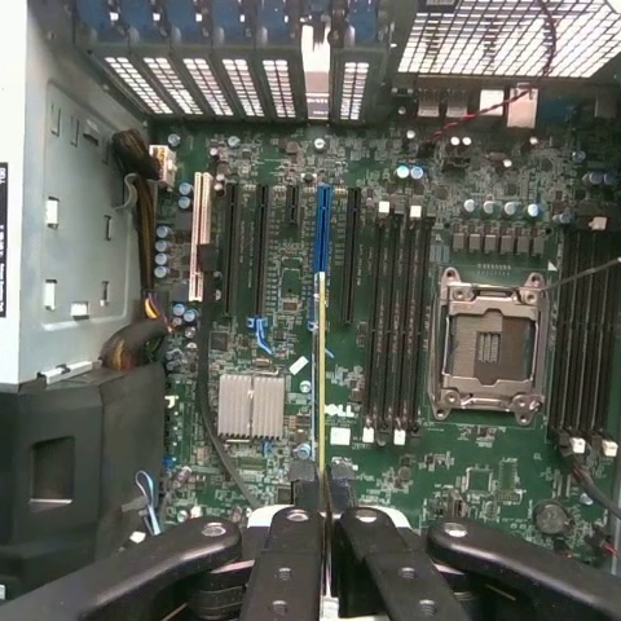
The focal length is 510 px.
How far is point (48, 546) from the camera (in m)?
0.23
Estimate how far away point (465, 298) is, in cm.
33.8
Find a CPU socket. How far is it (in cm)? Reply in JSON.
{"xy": [488, 326], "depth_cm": 33.9}
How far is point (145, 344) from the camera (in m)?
0.30
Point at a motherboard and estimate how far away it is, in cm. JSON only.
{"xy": [421, 311], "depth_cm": 34.3}
